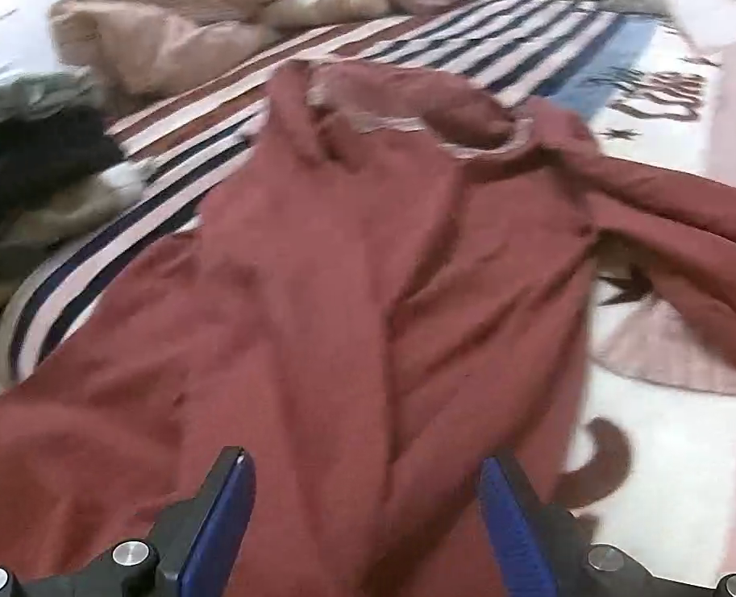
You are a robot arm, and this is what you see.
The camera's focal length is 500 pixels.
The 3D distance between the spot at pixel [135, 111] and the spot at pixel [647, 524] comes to 95.8 centimetres.
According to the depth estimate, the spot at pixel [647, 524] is 15.2 centimetres from the camera.
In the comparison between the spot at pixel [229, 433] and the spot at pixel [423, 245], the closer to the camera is the spot at pixel [229, 433].
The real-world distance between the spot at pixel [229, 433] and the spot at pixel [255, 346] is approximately 5.2 centimetres.
